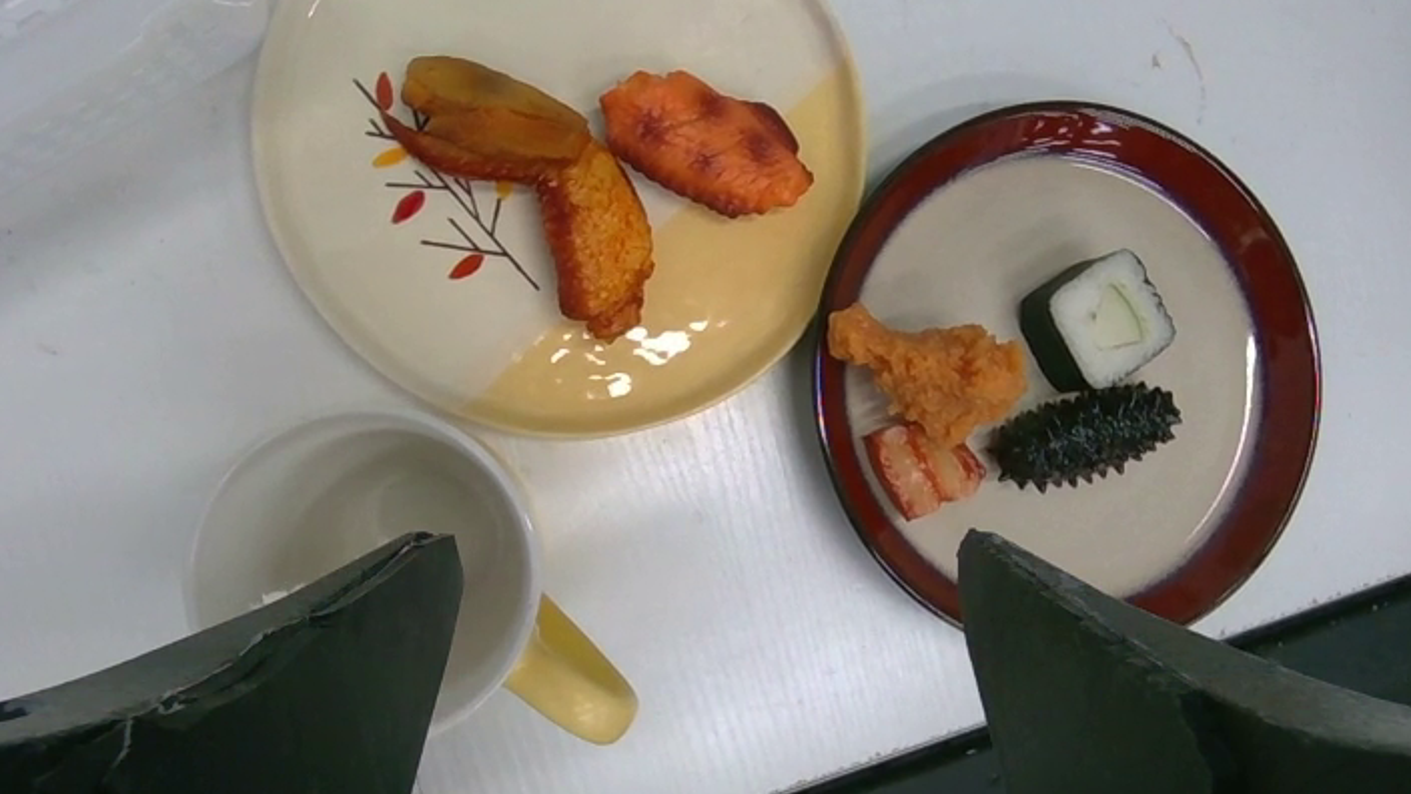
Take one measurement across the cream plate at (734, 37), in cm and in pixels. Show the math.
Actual size ≈ 20.6 cm
Opposite edges: (259, 197), (860, 197)
Size in the image = 860 - 259 = 601 px
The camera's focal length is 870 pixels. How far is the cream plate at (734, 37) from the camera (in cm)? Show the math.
Depth = focal length · actual size / size in the image = 870 · 20.6 / 601 = 29.8 cm
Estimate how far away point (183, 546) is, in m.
0.290
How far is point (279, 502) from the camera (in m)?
0.210
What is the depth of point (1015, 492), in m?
0.327
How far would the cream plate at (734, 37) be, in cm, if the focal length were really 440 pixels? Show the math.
Depth = focal length · actual size / size in the image = 440 · 20.6 / 601 = 15.1 cm
